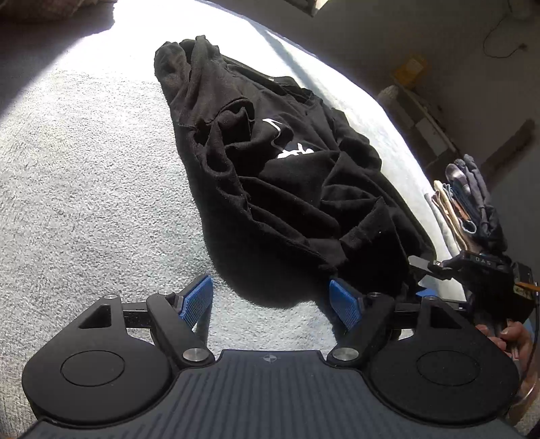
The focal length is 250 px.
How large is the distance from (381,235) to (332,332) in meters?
0.088

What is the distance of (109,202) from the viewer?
13.4 cm

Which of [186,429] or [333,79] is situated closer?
[186,429]

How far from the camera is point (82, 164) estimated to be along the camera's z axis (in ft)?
0.433

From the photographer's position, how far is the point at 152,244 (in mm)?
139

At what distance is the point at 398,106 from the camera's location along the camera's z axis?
1.417 metres

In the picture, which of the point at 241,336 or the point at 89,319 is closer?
the point at 89,319

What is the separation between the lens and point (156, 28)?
0.288 meters

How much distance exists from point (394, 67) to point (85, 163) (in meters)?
1.951

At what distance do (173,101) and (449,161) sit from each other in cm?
153.4

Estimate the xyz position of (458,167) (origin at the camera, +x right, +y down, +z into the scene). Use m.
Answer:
(0.519, -0.152, 0.553)

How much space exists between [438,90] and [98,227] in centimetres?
227.1

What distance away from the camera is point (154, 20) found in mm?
305

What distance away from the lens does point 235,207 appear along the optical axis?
170 mm

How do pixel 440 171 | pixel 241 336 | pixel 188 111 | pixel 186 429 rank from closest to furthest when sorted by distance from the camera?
pixel 186 429
pixel 241 336
pixel 188 111
pixel 440 171

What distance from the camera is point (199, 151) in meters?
0.179

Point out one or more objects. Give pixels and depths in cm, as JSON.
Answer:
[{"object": "crumpled black shirt", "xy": [270, 168], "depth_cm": 20.9}, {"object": "blanket", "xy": [84, 186], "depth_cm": 12.7}]

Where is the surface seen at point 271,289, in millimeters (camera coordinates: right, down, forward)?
(0, 46, 171)
